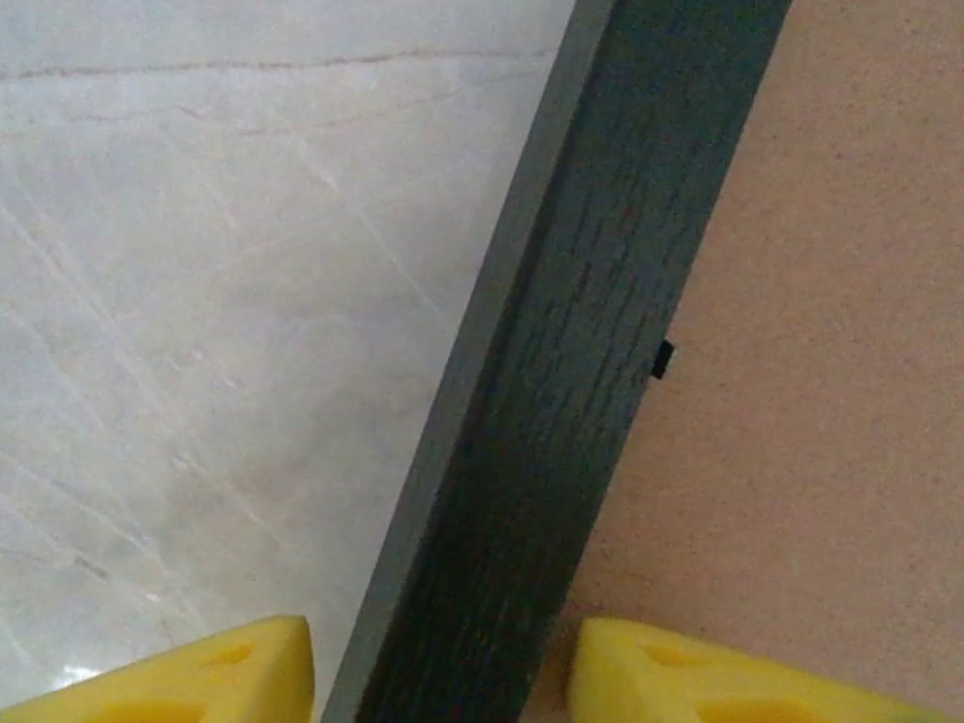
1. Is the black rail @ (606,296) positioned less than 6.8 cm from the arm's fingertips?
Yes.
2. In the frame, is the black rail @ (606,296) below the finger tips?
No.
